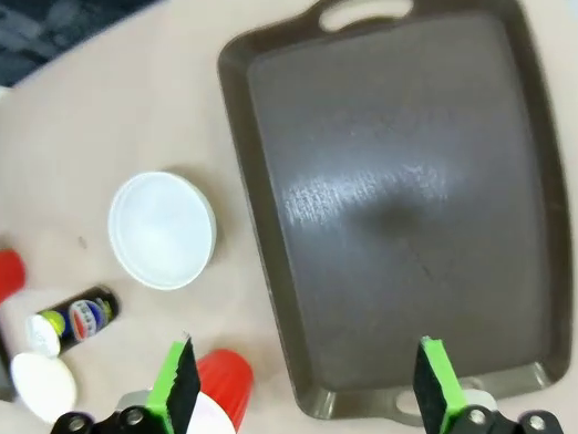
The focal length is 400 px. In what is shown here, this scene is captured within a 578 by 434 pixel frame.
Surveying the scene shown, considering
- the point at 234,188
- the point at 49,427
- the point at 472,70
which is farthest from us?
the point at 49,427

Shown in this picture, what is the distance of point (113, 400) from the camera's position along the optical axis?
0.479 m

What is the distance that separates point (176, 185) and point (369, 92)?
0.686 ft

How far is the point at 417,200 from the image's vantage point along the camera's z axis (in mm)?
348

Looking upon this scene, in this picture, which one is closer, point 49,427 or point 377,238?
point 377,238

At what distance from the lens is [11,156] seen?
0.459 metres

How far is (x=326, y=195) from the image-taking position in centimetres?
36.8

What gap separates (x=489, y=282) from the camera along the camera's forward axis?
34.4cm

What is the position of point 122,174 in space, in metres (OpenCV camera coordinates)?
(-0.184, -0.049, 0.418)

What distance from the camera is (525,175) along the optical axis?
1.054 ft

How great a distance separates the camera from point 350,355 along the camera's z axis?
0.387 m

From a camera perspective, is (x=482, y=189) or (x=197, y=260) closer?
(x=482, y=189)

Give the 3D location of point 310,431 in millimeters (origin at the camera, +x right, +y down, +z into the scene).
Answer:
(24, 244, 414)

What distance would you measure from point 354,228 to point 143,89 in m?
0.264

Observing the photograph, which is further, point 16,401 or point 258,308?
point 16,401

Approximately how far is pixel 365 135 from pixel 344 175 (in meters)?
0.041

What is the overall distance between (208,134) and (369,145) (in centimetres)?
15.6

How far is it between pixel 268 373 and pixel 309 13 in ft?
1.190

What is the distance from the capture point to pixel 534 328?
0.340m

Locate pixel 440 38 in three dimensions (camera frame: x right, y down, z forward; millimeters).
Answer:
(134, -162, 320)

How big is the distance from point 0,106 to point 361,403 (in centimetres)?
60.5

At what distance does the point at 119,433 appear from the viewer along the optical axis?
0.280ft

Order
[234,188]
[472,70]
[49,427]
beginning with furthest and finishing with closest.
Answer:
[49,427]
[234,188]
[472,70]
